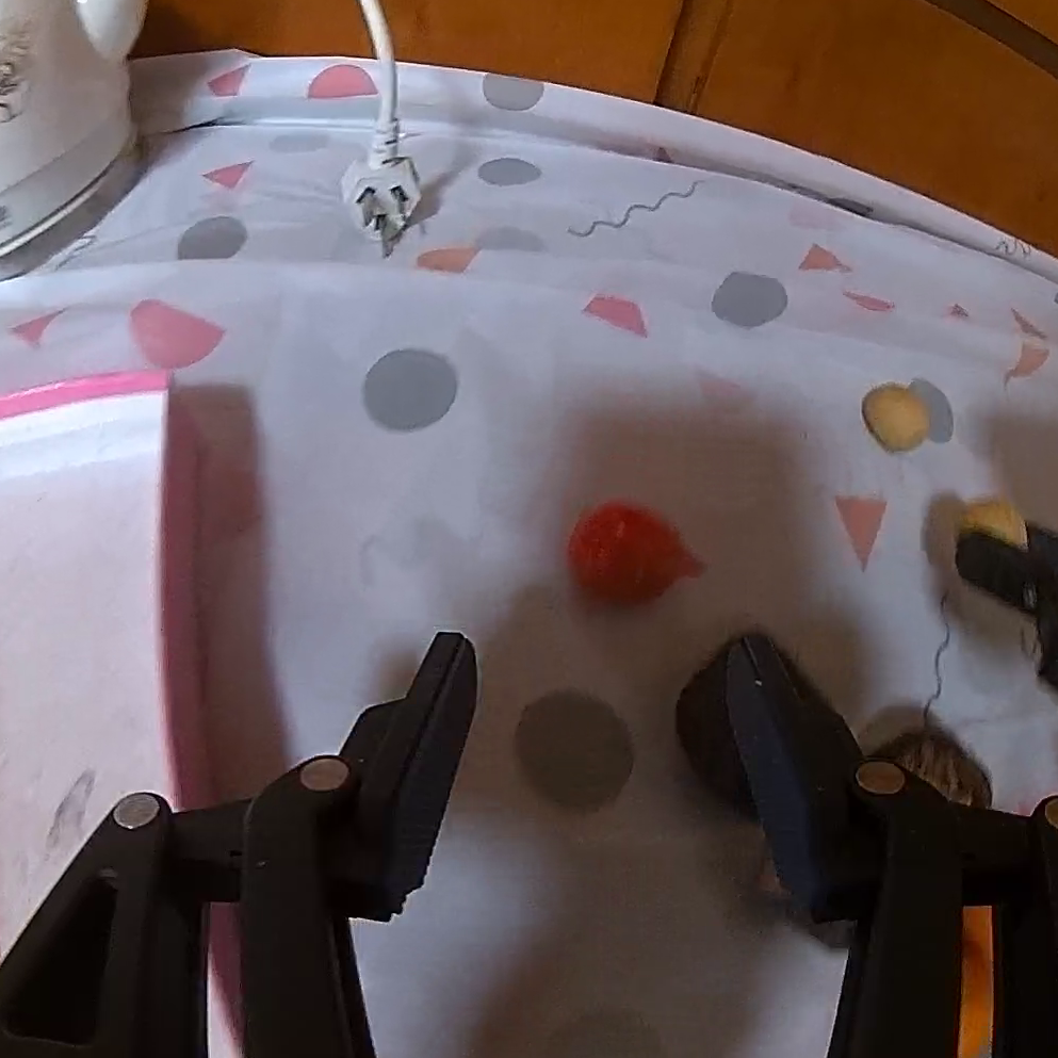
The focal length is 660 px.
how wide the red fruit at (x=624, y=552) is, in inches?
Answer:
1.1 inches
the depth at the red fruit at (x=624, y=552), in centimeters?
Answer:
16.5 centimeters
